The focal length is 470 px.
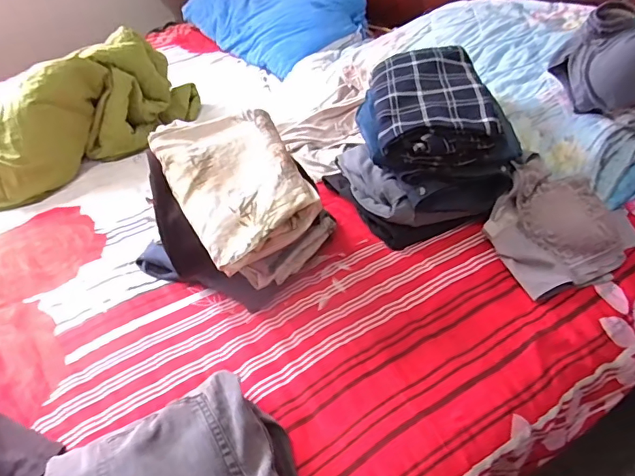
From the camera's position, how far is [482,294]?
68.2 cm

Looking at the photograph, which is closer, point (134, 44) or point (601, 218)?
point (601, 218)

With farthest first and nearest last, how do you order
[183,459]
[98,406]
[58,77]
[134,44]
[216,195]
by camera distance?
[134,44], [58,77], [216,195], [98,406], [183,459]

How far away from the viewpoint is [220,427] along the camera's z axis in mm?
490

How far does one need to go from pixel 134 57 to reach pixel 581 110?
89.3 cm

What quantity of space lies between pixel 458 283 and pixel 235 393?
0.359 meters

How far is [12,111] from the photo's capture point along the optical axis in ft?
3.046

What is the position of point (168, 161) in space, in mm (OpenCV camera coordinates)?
(-220, -111, 697)

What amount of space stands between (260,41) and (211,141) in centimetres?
84.4

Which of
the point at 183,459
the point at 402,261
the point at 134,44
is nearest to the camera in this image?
the point at 183,459

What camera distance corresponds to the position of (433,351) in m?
0.621

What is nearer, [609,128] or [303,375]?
[303,375]

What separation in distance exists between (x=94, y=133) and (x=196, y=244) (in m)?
0.560

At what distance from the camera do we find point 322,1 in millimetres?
1401

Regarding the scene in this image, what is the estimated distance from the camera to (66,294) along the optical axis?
73.5 centimetres

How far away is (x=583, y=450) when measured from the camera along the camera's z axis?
3.227 feet

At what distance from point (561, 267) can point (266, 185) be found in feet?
1.460

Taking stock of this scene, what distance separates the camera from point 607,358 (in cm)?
61.0

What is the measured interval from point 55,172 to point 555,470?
1.216m

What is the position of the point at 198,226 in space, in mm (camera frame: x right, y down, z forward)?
(-164, -14, 650)

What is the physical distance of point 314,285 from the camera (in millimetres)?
718

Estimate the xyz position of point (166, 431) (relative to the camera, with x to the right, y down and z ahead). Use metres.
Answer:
(-0.160, 0.205, 0.488)

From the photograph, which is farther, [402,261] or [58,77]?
[58,77]
